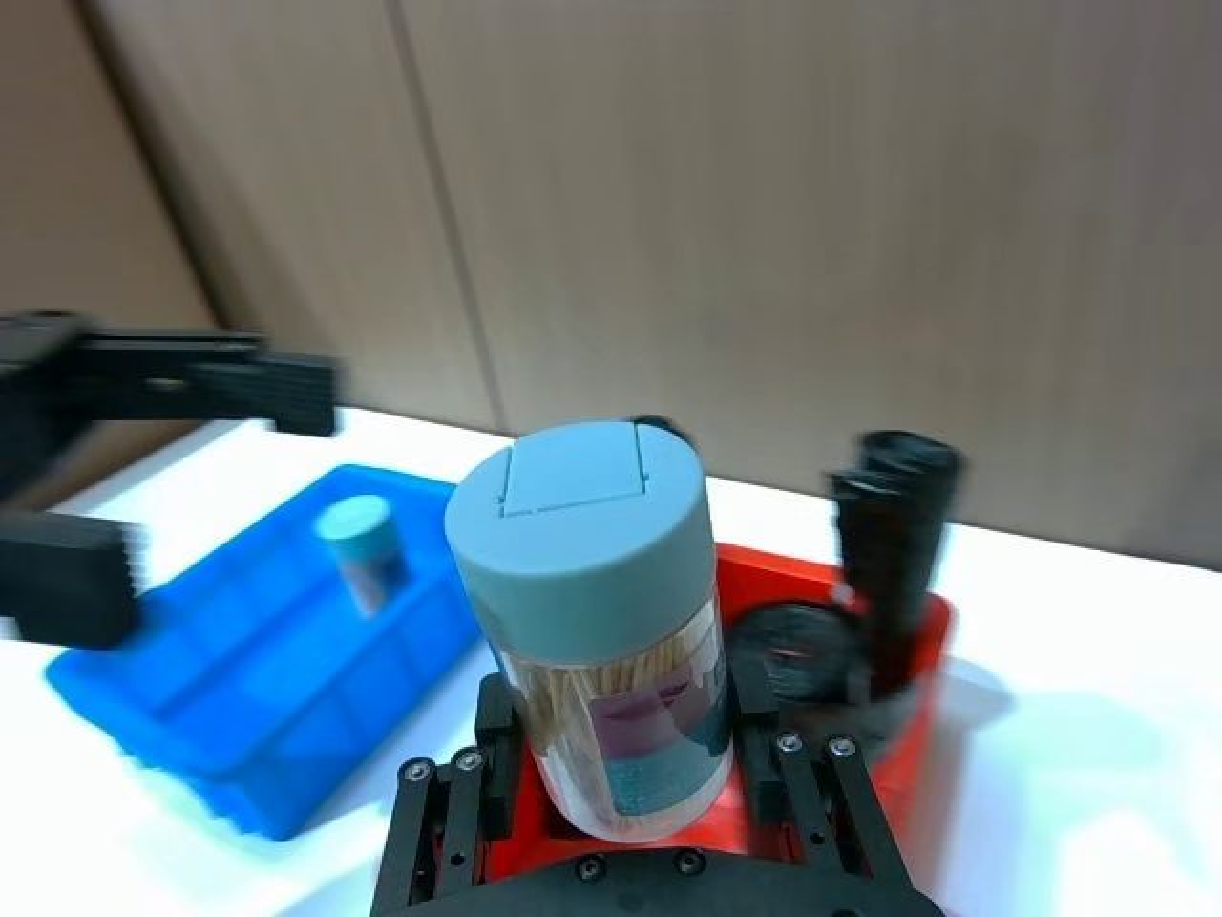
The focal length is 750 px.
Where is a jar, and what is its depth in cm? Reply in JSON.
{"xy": [594, 633], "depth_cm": 11.6}
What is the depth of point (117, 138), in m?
0.767
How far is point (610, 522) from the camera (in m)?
0.117
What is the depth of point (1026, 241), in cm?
41.9
